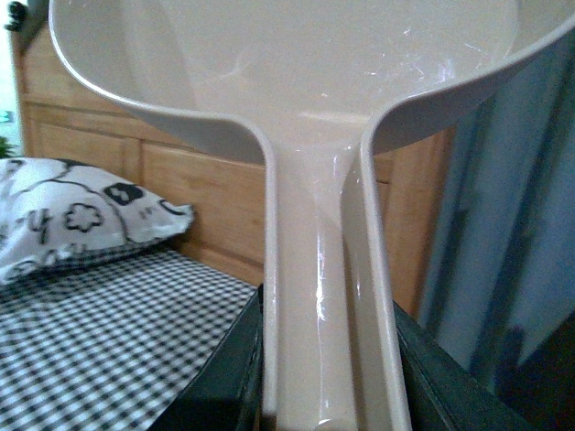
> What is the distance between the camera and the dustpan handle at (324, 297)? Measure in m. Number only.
0.093
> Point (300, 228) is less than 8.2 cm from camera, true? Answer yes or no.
No.
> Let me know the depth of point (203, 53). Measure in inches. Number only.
7.7
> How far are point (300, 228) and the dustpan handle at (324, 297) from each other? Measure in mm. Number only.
21
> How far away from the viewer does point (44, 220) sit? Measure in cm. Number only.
64.7
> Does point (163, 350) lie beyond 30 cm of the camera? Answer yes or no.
Yes.
